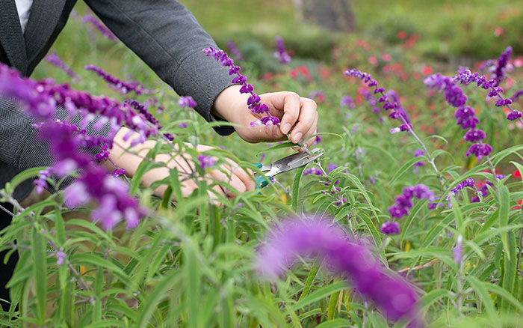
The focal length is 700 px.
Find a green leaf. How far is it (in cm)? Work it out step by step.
Pixel: (39, 273)
Edges: (36, 228), (42, 325)
Size in pixels = sqrt((42 - 36)**2 + (325 - 228)**2) = 97 px
True size ~ 8.6 cm
Depth = focal length * true size / size in pixels = 700 * 8.6 / 97 = 62.1 cm
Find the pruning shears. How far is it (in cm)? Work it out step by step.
Pixel: (285, 165)
Edges: (254, 178), (322, 150)
Size in pixels = sqrt((322 - 254)**2 + (178 - 150)**2) = 74 px
True size ~ 8.4 cm
Depth = focal length * true size / size in pixels = 700 * 8.4 / 74 = 79.5 cm
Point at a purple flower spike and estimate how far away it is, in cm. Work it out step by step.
Pixel: (340, 263)
Edges: (273, 233), (416, 300)
Size in pixels = sqrt((416 - 273)**2 + (300 - 233)**2) = 158 px
True size ~ 11.7 cm
Depth = focal length * true size / size in pixels = 700 * 11.7 / 158 = 51.8 cm
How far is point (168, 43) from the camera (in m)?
0.944
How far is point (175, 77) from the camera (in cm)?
93.4
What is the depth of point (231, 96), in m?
0.873
